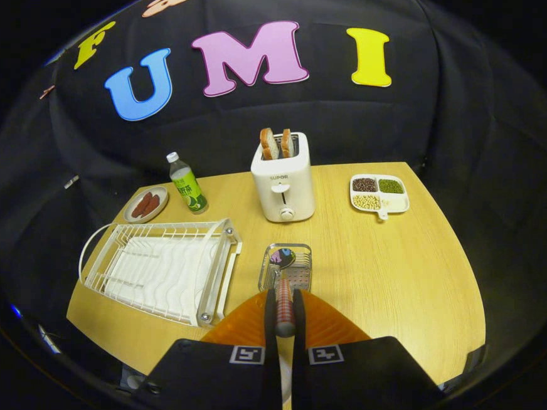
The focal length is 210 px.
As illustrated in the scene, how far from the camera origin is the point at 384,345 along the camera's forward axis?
56 millimetres

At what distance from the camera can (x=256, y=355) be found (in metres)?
0.06

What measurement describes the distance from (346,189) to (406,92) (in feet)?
1.63

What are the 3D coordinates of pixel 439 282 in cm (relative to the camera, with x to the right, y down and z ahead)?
(29.3, 15.7, 25.0)

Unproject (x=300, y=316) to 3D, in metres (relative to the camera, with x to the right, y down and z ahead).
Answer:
(0.015, 0.074, 0.102)

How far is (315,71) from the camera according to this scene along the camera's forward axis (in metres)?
0.49

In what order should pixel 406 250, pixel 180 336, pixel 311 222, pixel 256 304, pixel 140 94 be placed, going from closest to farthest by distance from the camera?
pixel 256 304 < pixel 180 336 < pixel 406 250 < pixel 311 222 < pixel 140 94

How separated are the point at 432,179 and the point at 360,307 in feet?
2.50

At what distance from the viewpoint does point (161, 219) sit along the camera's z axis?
56.2 centimetres

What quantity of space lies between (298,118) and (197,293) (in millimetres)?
621

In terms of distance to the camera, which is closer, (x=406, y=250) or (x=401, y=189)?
(x=406, y=250)

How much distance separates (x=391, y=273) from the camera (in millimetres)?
299

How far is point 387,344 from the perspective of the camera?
5.5 cm

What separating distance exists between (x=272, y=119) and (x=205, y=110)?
0.23 metres

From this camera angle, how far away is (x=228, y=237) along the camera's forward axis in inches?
16.51

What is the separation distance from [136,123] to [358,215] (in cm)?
82.8

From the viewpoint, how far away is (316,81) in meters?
0.52

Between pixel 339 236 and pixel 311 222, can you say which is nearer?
pixel 339 236

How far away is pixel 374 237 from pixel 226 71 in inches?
26.26

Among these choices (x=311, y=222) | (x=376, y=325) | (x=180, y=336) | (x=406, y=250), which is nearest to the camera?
(x=376, y=325)

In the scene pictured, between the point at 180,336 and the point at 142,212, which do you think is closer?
the point at 180,336

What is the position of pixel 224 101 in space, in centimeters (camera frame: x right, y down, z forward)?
(-16.3, -38.2, 56.9)

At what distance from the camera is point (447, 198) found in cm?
62.9
